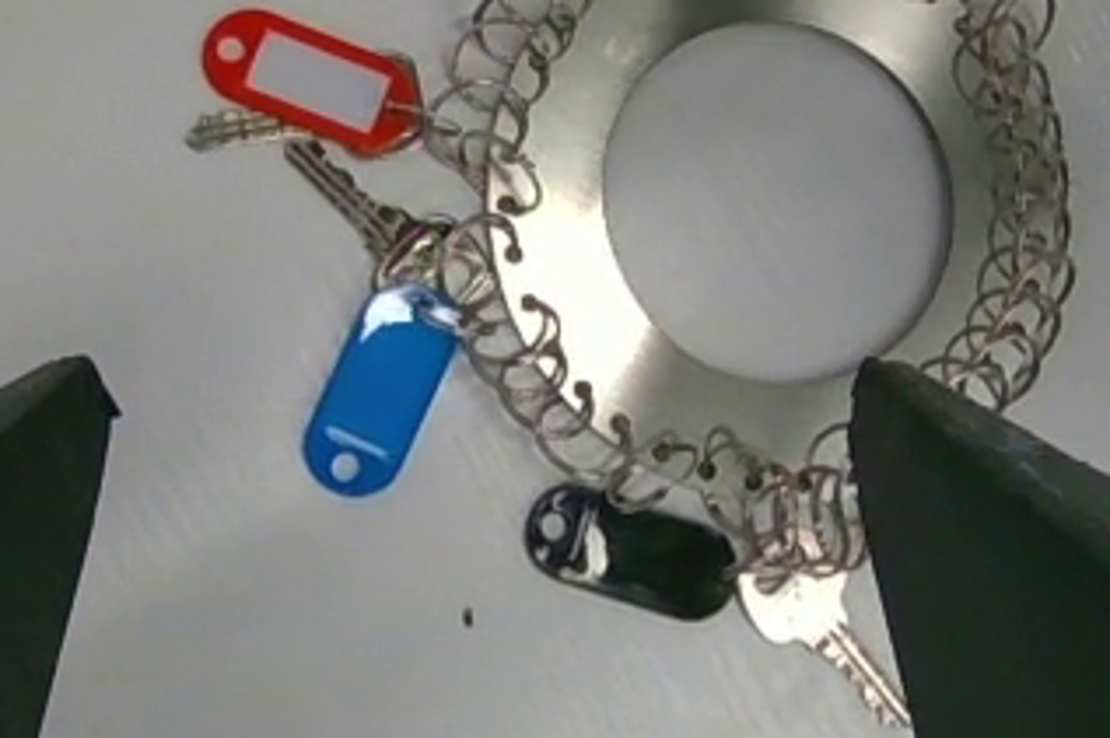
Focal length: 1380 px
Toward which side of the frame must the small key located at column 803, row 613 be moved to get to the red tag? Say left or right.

left

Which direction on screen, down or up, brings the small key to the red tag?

up

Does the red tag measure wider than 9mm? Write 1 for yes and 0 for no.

1

